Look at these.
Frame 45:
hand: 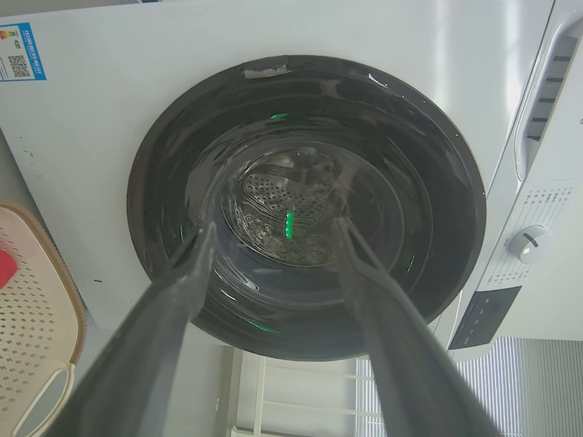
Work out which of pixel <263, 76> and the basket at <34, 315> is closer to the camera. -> pixel <263, 76>
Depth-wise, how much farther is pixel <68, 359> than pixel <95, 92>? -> 7 centimeters
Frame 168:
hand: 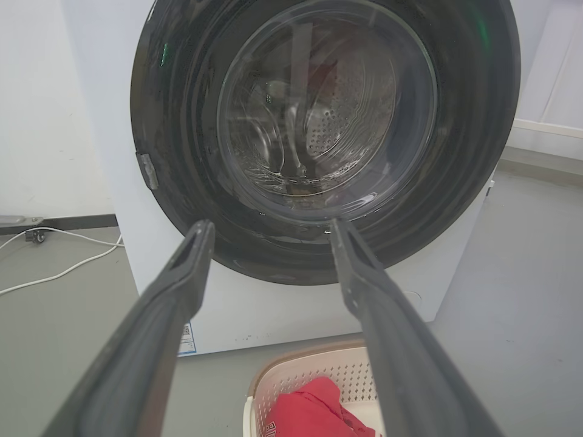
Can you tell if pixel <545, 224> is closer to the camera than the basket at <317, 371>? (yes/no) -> no
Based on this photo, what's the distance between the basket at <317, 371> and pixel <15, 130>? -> 112 centimeters
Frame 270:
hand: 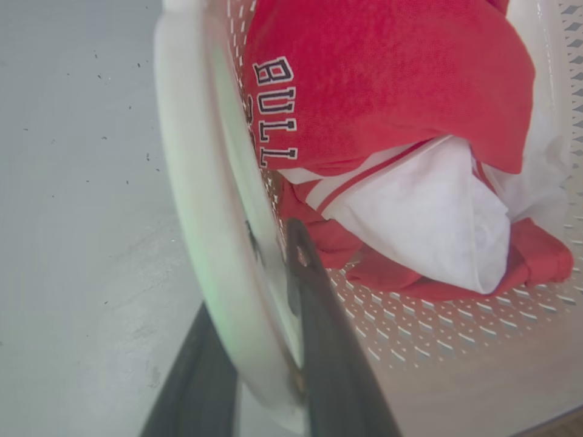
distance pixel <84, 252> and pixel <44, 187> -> 6 centimeters
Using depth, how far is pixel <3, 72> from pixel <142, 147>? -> 12 centimeters
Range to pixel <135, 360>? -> 25 centimeters
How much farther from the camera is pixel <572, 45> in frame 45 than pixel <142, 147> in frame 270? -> 9 centimeters
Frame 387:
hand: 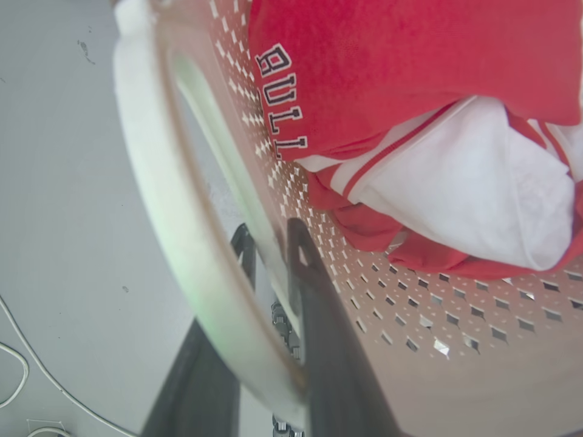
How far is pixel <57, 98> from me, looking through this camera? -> 45 centimeters
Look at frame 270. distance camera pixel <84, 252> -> 24 centimeters
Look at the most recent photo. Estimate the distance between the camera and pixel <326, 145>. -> 14 centimeters
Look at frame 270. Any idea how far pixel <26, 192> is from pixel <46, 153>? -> 4 centimeters
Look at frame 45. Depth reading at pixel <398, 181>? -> 39 centimeters
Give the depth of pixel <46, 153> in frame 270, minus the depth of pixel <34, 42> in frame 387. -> -21 centimeters
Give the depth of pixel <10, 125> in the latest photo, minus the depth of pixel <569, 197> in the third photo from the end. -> -86 centimeters
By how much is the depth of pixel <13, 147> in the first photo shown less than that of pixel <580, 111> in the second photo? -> 100 centimeters
